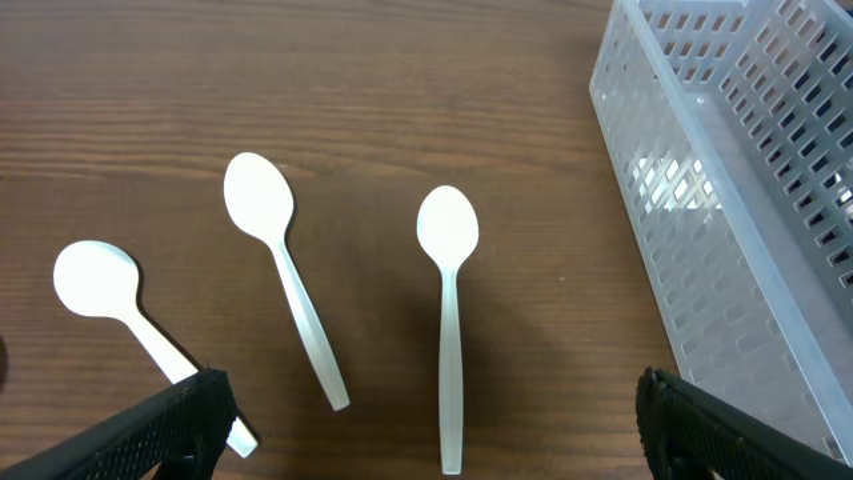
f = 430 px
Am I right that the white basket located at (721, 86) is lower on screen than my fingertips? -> No
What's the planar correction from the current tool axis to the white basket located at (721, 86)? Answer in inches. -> Right by 9.2 in and up by 1.3 in
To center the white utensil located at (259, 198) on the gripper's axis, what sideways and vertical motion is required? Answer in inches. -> Left by 4.1 in and down by 0.8 in
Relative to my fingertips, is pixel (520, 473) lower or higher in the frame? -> Lower
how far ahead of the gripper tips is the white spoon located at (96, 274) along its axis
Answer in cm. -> 13.3 cm
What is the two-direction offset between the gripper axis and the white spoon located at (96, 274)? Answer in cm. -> Left by 18.3 cm and down by 4.8 cm
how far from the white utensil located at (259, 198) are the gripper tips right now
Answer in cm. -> 20.8 cm
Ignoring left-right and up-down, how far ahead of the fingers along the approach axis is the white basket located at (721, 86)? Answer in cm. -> 29.1 cm
